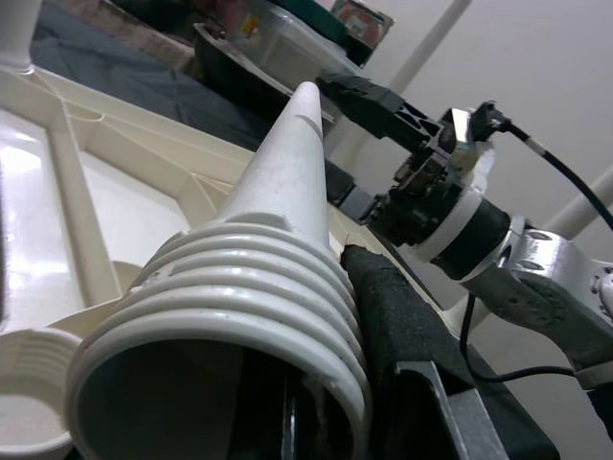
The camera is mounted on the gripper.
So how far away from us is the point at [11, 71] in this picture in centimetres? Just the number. 31.8
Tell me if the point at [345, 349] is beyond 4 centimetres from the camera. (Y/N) Y.
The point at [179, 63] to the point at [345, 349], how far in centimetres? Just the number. 108.7
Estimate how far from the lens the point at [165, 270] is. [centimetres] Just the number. 6.5
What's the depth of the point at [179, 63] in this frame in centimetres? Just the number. 99.1
